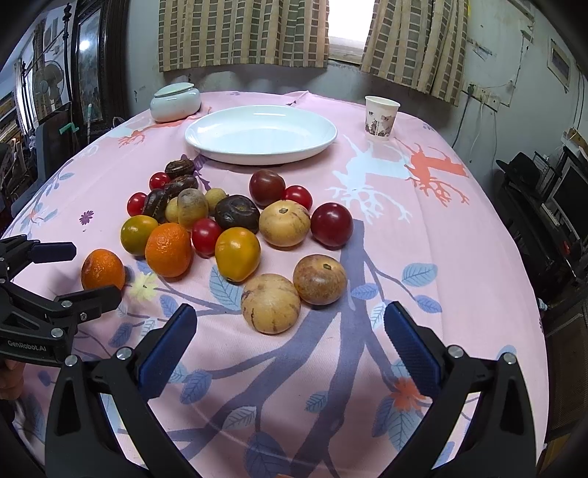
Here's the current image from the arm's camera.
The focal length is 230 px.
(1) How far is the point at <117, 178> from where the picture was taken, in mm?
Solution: Approximately 275 mm.
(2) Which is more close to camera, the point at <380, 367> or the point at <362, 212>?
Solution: The point at <380, 367>.
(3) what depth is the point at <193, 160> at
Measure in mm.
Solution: Approximately 312 mm.
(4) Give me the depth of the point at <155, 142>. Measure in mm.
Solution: Approximately 356 mm.
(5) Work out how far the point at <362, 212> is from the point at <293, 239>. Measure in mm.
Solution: Approximately 99 mm.
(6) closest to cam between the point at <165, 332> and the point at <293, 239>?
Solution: The point at <165, 332>.
